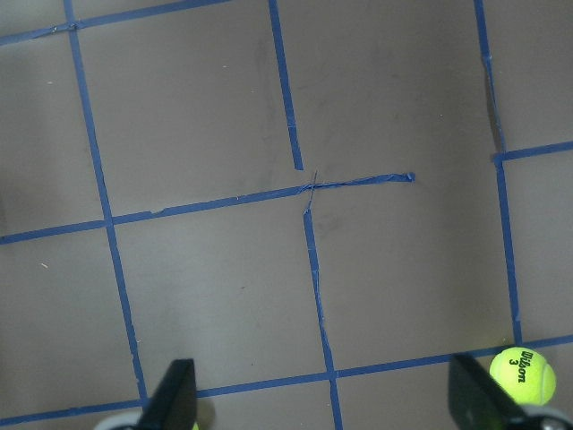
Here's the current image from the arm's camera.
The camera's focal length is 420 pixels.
<question>What's the z-distance of pixel (407, 96) from the camera? (in meters)</question>
<answer>Maybe 0.492 m.</answer>
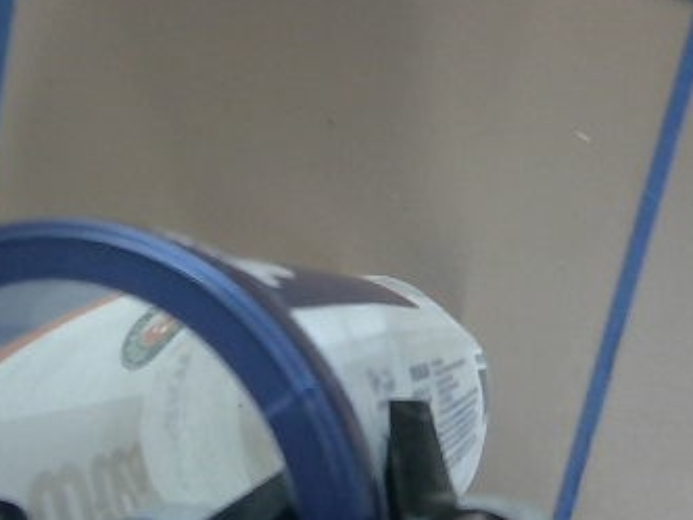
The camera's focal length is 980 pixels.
<question>What's the z-distance of pixel (360, 424) from the camera? (in meters)</question>
<answer>Maybe 0.135 m.</answer>
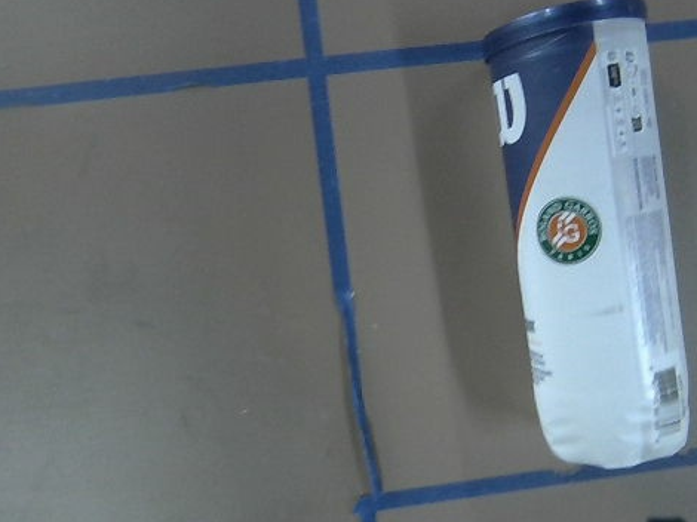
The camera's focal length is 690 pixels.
<question>What's the z-distance of pixel (266, 365) from the camera? (in meters)</question>
<answer>Maybe 0.374 m.</answer>
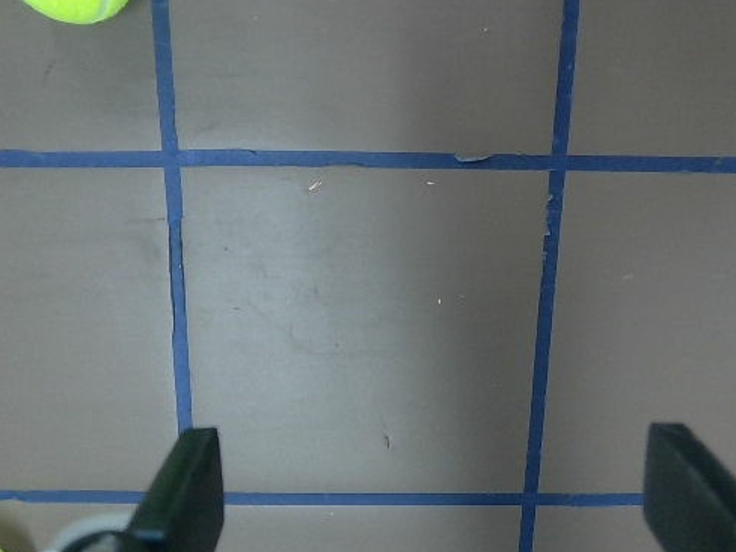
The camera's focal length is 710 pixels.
<question>What's the z-distance of pixel (269, 178) from the camera? (in meters)</question>
<answer>Maybe 0.437 m.</answer>
